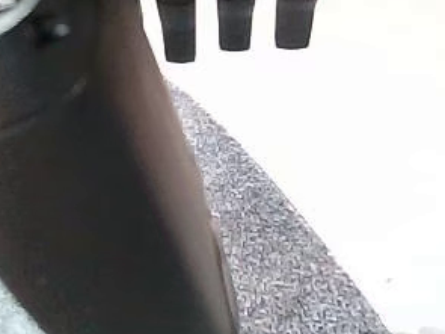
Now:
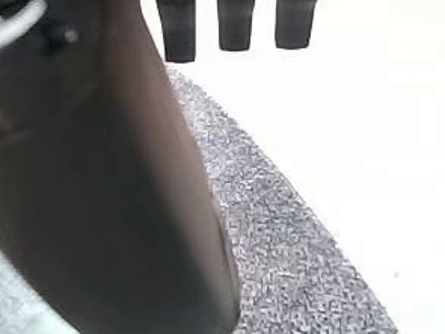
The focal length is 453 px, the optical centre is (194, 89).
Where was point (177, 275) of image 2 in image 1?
moved
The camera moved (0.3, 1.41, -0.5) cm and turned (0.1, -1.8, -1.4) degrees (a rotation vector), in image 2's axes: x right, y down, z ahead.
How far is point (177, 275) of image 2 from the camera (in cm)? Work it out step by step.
Match in image 1: it moved, so can't triangulate
Depth: about 9.1 cm
